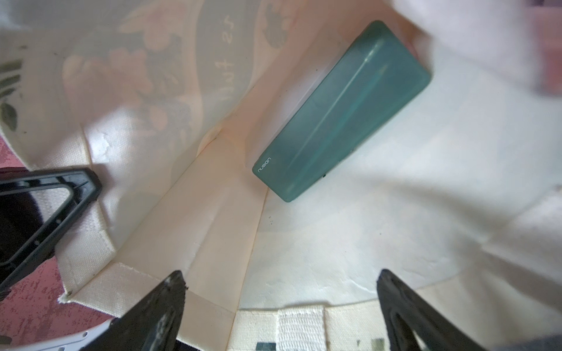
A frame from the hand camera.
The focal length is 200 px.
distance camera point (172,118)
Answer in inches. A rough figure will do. 6
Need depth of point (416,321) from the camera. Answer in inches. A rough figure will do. 3
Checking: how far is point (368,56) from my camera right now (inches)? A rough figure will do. 7
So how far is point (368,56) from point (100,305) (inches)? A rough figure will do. 11
